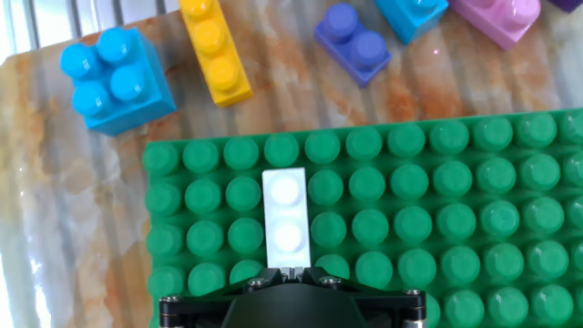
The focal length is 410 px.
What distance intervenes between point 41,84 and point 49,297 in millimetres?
187

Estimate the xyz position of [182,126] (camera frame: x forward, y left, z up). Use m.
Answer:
(0.359, 0.098, 0.038)

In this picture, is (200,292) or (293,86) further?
(293,86)

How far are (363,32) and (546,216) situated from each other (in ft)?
0.640

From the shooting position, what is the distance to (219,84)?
0.321 metres

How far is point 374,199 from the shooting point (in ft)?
1.012

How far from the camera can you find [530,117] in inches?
12.01

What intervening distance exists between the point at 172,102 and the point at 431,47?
0.226m

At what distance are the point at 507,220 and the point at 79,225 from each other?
346 millimetres

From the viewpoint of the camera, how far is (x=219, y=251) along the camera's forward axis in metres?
0.320

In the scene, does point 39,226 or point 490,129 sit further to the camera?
point 39,226

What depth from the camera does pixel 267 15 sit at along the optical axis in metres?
0.363

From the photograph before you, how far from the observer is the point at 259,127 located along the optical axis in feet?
1.165

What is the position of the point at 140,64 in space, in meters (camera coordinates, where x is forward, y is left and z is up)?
(0.325, 0.121, 0.083)

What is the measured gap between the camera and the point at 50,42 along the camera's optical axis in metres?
0.373

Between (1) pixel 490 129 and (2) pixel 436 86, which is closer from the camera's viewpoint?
(1) pixel 490 129

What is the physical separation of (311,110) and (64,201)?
229 millimetres

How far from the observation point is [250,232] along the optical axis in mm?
311

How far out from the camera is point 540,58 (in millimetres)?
347

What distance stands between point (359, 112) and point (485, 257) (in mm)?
150

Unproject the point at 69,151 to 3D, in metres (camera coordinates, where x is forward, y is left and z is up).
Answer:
(0.363, 0.198, 0.016)
